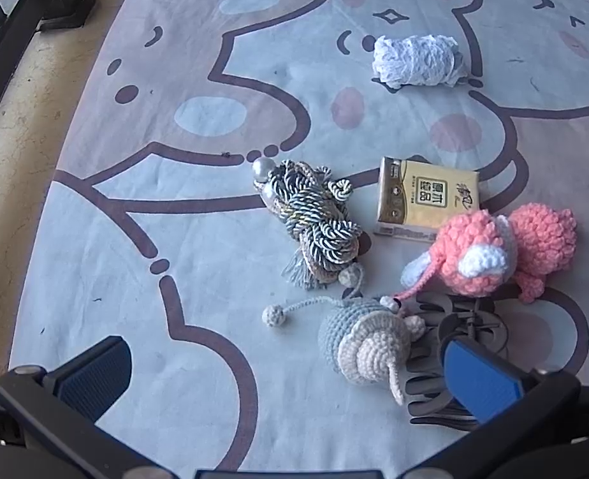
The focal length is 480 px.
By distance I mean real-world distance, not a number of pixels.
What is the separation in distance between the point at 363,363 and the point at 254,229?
0.138 meters

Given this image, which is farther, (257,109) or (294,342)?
(257,109)

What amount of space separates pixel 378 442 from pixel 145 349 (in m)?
0.168

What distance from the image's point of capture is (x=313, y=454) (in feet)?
0.910

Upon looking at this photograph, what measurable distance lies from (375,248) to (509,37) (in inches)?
11.95

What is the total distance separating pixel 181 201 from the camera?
363 millimetres

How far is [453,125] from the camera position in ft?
1.260

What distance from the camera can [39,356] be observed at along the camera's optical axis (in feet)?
1.029

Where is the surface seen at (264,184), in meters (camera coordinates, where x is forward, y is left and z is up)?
(0.337, 0.021, 0.039)

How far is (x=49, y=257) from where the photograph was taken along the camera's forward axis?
352mm

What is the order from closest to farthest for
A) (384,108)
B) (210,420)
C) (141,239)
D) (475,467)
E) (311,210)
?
1. (475,467)
2. (210,420)
3. (311,210)
4. (141,239)
5. (384,108)

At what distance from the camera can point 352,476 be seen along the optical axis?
62mm

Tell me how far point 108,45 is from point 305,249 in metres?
0.348

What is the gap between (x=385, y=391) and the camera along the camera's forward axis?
29.2 cm

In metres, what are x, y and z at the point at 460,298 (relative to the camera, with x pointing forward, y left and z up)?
(0.286, -0.105, -0.037)

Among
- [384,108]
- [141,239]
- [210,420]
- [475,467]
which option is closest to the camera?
[475,467]

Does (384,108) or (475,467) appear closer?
(475,467)

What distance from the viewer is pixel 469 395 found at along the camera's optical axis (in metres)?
0.116

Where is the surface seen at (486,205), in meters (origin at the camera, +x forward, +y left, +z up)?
(0.349, -0.149, 0.026)

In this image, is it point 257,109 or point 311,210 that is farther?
point 257,109

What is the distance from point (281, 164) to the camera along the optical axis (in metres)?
0.340

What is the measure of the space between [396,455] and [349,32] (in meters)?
0.384

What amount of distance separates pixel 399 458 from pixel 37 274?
0.305 metres
